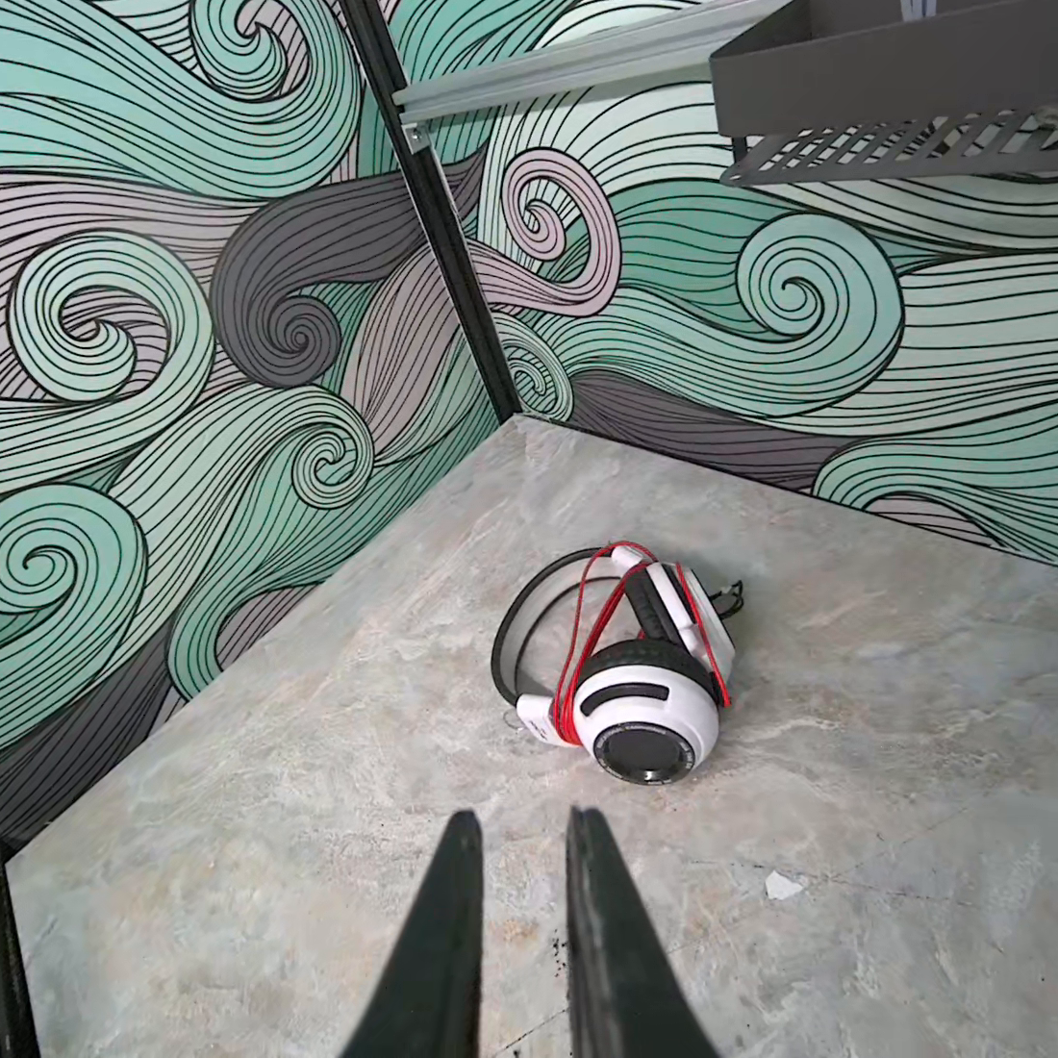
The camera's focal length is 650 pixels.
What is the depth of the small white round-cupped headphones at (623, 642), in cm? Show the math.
Real size ≈ 13.6 cm
Endpoints: (582, 746), (657, 559)
Size in the image = √((657 - 582)² + (746 - 559)²) = 201 px
Distance from the camera = focal length · real size / size in the image = 650 · 13.6 / 201 = 44.0 cm
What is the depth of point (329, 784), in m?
0.556
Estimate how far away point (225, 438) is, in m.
0.714
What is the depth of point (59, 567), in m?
0.637
